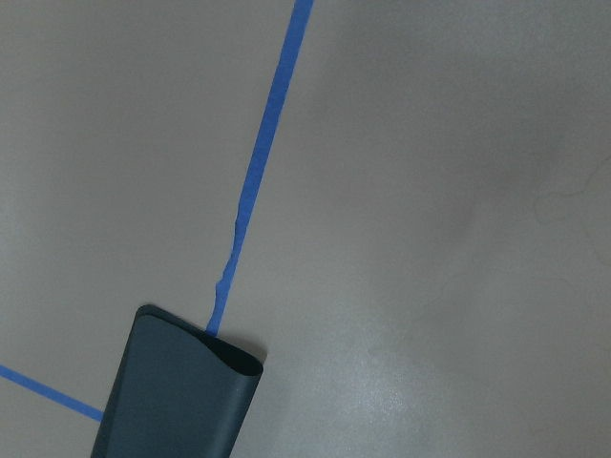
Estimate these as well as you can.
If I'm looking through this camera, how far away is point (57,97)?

11 in

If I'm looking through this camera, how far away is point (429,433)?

11 in

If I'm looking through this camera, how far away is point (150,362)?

12 in

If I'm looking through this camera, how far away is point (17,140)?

12 in

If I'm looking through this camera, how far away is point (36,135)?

12 in

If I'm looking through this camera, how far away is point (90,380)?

13 in

